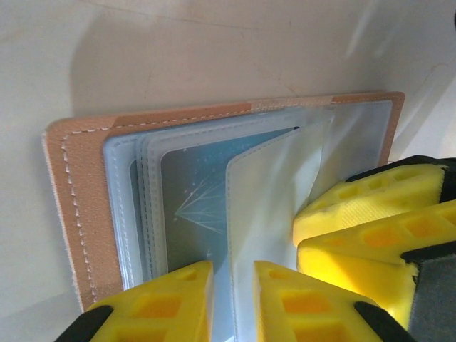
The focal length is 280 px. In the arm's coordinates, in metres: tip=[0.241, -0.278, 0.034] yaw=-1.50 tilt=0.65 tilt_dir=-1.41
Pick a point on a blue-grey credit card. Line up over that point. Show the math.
Blue-grey credit card: pixel (193, 193)
Going straight down, the gripper lands at: (218, 260)
Error right in the picture ≈ -0.009 m
Error up in the picture ≈ 0.030 m
Picture right, in the arm's axes = (cos(yaw), sin(yaw)) = (cos(-1.50), sin(-1.50)) = (0.071, -0.997)
Picture up, in the arm's axes = (-sin(yaw), cos(yaw)) = (0.997, 0.071)
Move = error right × picture right + error up × picture up = -0.009 × (0.071, -0.997) + 0.030 × (0.997, 0.071) = (0.029, 0.011) m
Goal = tip + move = (0.241, -0.278) + (0.029, 0.011) = (0.270, -0.267) m
Distance to move = √(0.029² + 0.011²) = 0.031 m
Lined up already (within 0.02 m)? 0.031 ≥ 0.02, so no
